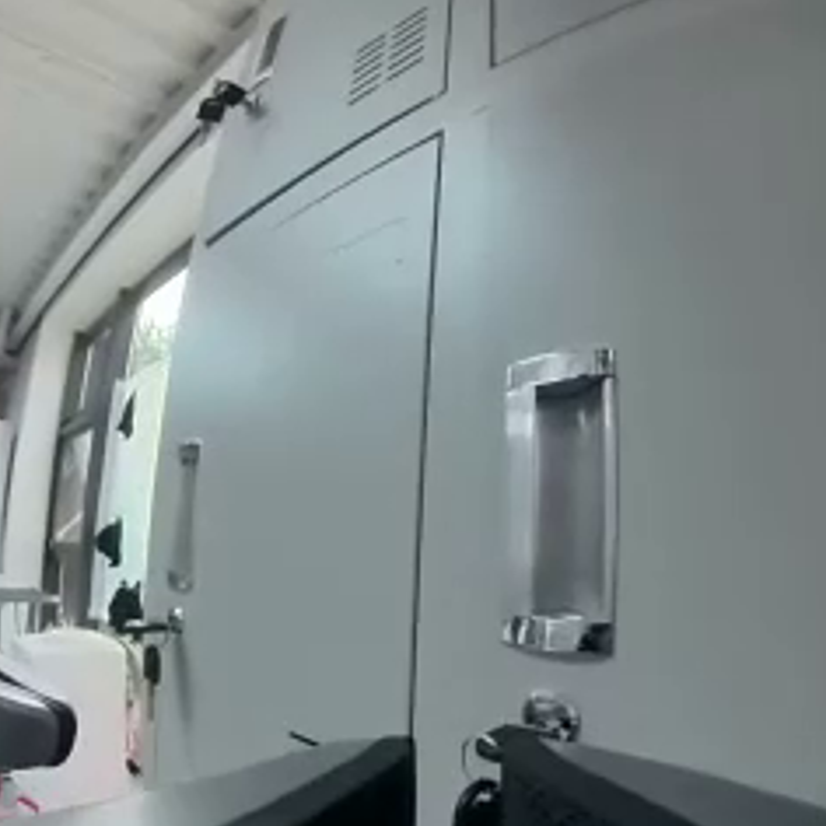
(1) Need depth of the handle located at (558, 502) from the camera. [inches] No need to be exact. Digits only.
Solution: 7
(2) What's the span of the handle located at (558, 502) along its longest direction? [inches] No need to be exact. Digits only.
Solution: 4
(3) Does the handle located at (558, 502) fit in 0.9 inches of space side to side? Answer yes or no.
Solution: No.
